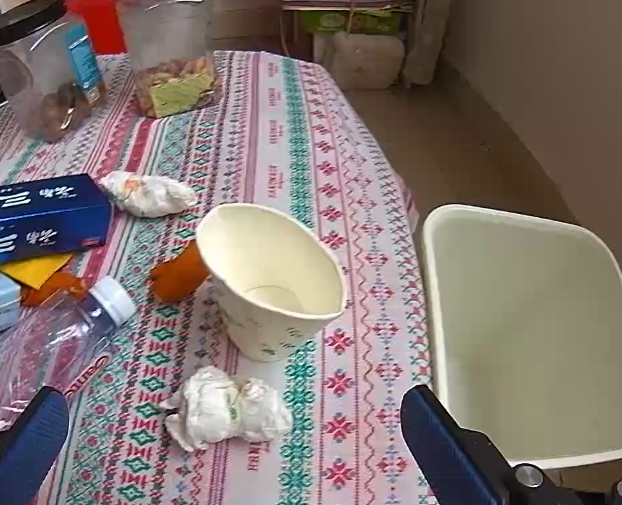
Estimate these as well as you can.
Which one is less deep in the scene, the point at (332, 96) or the floral paper cup at (270, 283)? floral paper cup at (270, 283)
Along the viewing direction, how far away is the point at (351, 448)? [metres] Roughly is fine. Leave out the unit. 0.22
Is it more than 0.1 meters from the camera to the crumpled tissue at (230, 406)? Yes or no? Yes.
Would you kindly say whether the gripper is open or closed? The gripper is open, with its two fingers spread apart.
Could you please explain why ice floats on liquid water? Ice floats because water expands as it freezes, making ice less dense than liquid water.
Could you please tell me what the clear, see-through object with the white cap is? A plastic bottle
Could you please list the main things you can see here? Paper cup, bottle, blue box, crumpled wrappers, jars, patterned tablecloth, white bin
